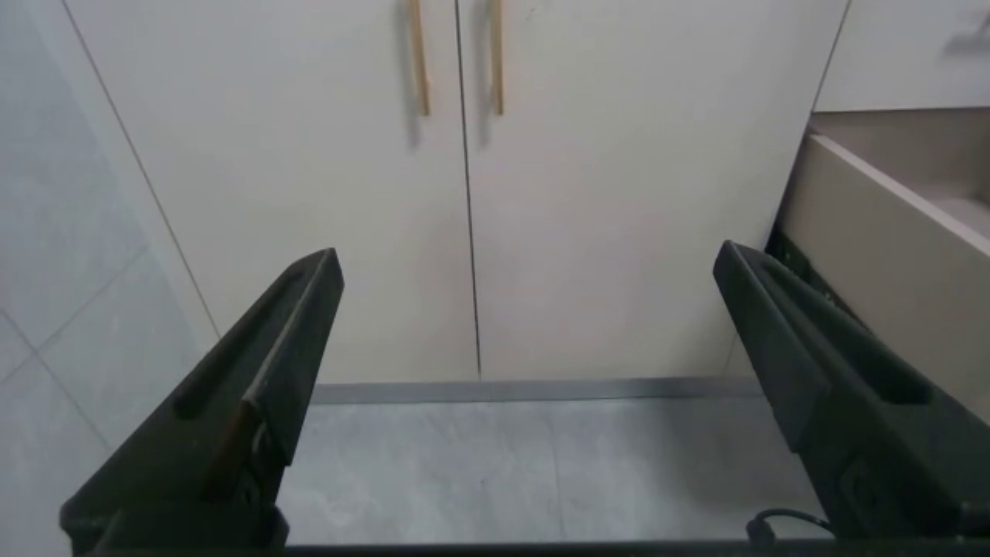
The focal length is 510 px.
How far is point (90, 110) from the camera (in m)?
0.570
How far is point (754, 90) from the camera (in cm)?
57.6
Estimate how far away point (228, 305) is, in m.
0.744
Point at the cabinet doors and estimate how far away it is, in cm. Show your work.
Pixel: (621, 170)
Edges: (471, 190), (781, 190)
Size in the image = 781 - 471 = 310 px
True size: about 40.4 cm
Depth = focal length * true size / size in the image = 510 * 40.4 / 310 = 66.5 cm
